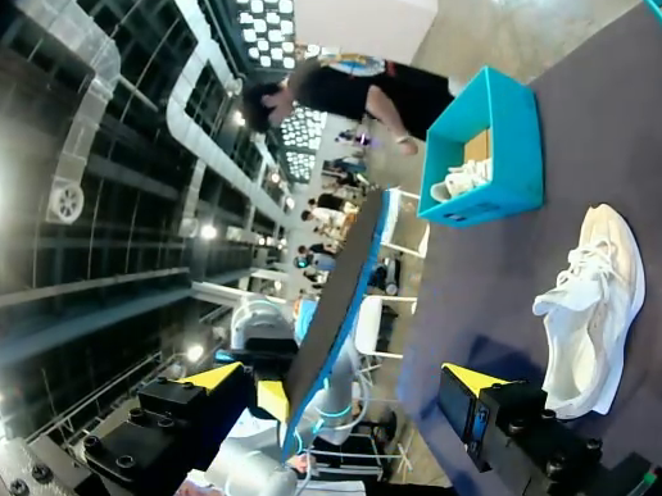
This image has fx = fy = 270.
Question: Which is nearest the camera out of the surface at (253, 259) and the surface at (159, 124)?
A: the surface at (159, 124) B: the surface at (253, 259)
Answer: A

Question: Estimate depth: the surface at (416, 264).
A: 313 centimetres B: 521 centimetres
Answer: A

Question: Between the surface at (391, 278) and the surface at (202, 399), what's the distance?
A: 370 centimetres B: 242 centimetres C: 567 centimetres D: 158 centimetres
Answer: A

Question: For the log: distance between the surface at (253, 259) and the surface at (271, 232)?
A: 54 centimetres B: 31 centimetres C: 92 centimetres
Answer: C

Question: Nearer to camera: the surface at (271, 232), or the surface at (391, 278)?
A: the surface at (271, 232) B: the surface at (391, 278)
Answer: B

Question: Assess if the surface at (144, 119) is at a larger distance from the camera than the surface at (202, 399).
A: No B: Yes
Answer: B

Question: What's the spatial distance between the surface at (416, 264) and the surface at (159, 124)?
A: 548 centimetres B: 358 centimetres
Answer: A

